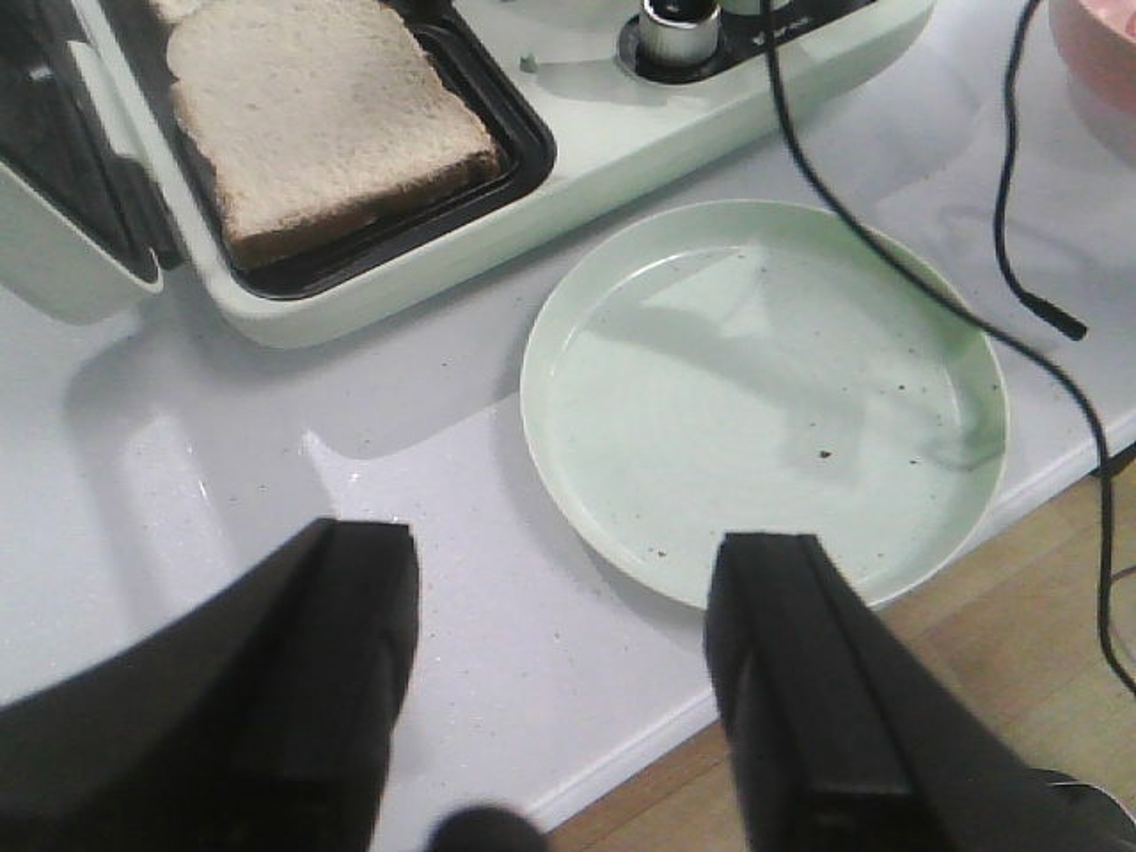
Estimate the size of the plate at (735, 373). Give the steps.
Physical size ~ 18.2 cm
Edge pixels: (572, 270), (942, 564)
Size in pixels = sqrt((942 - 572)**2 + (564 - 270)**2) = 473 px
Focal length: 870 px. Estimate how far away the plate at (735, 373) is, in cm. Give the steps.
Depth = focal length * physical size / size in pixels = 870 * 18.2 / 473 = 33.5 cm
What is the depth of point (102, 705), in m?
0.071
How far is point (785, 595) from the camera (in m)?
0.098
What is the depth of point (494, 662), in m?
0.312
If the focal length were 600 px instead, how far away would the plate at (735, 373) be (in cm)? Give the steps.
Depth = focal length * physical size / size in pixels = 600 * 18.2 / 473 = 23.1 cm
